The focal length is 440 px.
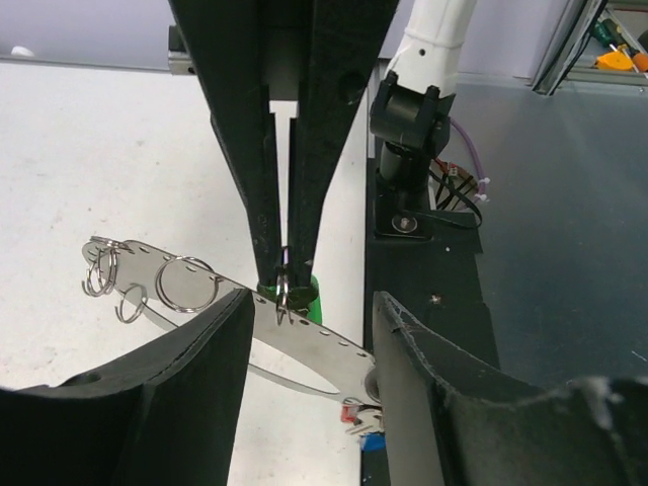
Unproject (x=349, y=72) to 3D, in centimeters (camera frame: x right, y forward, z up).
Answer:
(0.7, 12.2, 4.7)

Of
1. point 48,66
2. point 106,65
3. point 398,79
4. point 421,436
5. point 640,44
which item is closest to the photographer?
point 421,436

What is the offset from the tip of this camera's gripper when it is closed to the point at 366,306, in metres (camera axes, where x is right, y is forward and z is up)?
(0.049, 0.313, -0.048)

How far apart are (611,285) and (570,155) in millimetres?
233

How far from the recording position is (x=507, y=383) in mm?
73

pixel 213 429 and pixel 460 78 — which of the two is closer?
pixel 213 429

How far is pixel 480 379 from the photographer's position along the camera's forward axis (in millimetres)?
74

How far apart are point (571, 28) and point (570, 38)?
1.5 centimetres

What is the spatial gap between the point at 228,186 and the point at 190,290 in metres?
0.427

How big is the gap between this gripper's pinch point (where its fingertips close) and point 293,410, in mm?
277

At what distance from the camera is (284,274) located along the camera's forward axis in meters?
0.164

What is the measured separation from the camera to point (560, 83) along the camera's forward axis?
76.4cm

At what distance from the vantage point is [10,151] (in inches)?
23.95

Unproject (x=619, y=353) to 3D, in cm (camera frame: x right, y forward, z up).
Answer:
(29.9, 43.6, -11.2)

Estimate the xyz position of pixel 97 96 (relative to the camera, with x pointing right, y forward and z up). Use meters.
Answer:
(-0.360, 0.698, 0.233)

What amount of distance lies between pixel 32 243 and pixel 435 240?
0.470 metres

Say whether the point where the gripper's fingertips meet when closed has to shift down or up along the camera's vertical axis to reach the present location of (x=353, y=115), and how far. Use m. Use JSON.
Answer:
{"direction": "up", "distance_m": 0.057}

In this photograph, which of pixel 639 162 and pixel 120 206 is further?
pixel 639 162

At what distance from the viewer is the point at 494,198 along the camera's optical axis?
1.876 ft

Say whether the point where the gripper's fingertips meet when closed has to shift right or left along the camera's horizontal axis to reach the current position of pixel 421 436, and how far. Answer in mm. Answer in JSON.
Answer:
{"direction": "right", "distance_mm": 20}

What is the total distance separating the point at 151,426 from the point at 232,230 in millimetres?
470

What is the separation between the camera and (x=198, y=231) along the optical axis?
525mm

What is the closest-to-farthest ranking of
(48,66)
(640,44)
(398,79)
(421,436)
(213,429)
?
(421,436) → (213,429) → (398,79) → (48,66) → (640,44)

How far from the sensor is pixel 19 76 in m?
0.728

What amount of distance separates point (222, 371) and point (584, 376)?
43.0cm

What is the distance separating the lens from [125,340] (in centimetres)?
43.0

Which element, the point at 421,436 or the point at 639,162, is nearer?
the point at 421,436
